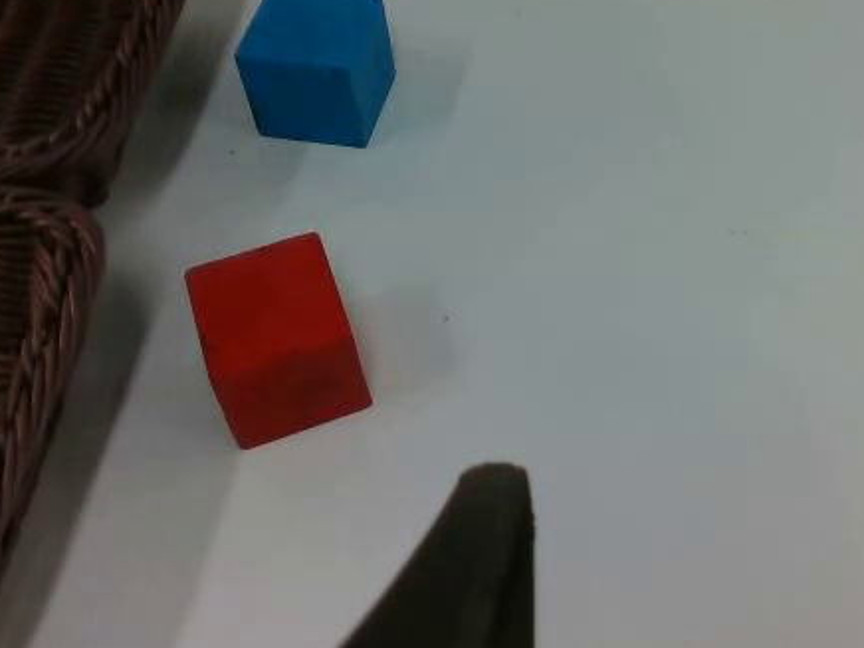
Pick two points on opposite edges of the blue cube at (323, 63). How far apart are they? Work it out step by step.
True size ≈ 7.3 cm
Edges: (236, 53), (396, 72)
Size in the image = sqrt((396 - 236)^2 + (72 - 53)^2) = 161 px
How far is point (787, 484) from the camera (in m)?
0.415
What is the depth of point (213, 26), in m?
0.577
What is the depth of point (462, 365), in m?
0.450
